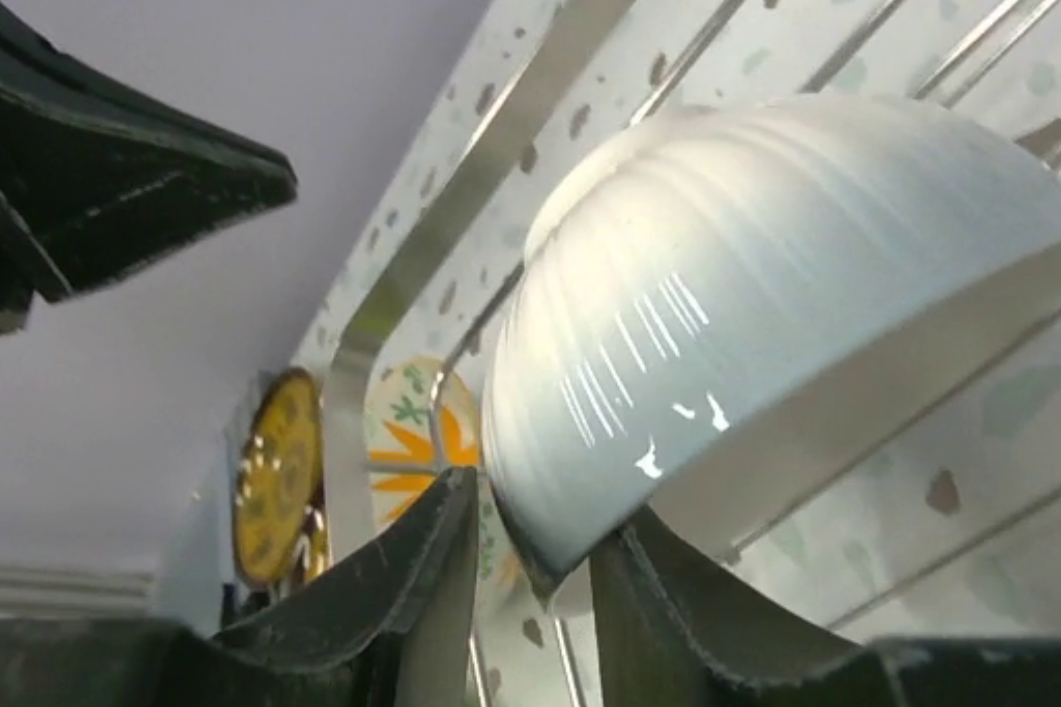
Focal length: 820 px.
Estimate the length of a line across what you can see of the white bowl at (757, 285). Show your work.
True span ≈ 8.8 cm
Opposite edges: (489, 474), (976, 124)
Apparent span = √((976 − 489)² + (474 − 124)²) = 600 px
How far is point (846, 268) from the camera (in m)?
0.097
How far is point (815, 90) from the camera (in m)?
0.265
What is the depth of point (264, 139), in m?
0.535
